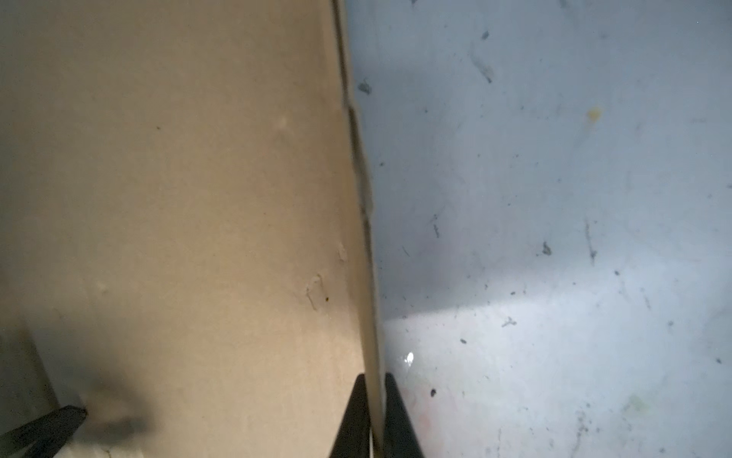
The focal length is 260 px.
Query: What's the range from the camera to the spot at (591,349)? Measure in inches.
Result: roughly 4.2in
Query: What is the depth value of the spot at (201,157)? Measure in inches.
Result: roughly 4.3in
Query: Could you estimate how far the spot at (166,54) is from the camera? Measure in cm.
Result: roughly 10.1cm
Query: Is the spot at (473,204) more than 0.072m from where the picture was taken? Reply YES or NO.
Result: YES
